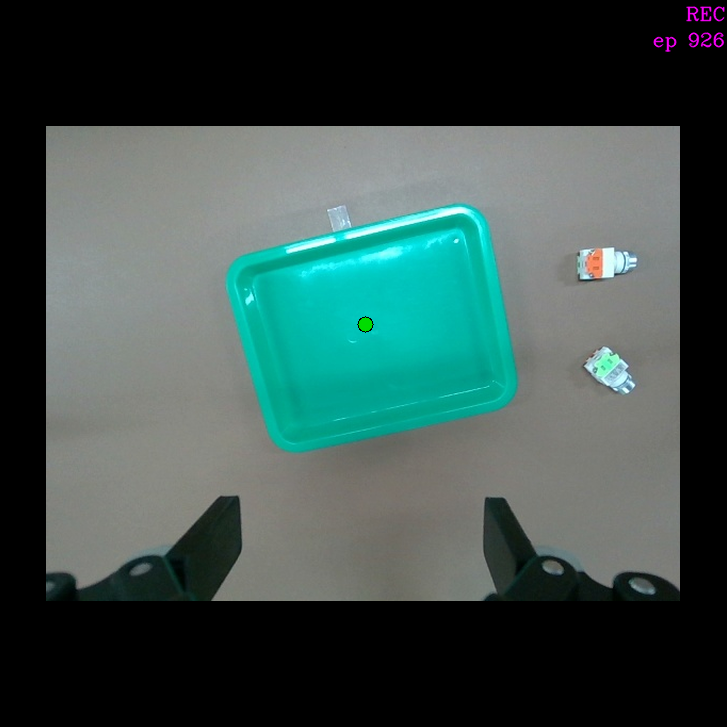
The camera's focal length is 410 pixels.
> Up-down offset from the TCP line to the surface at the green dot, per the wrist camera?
Up by 6.2 centimetres
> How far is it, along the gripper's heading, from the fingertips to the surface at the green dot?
38.7 centimetres
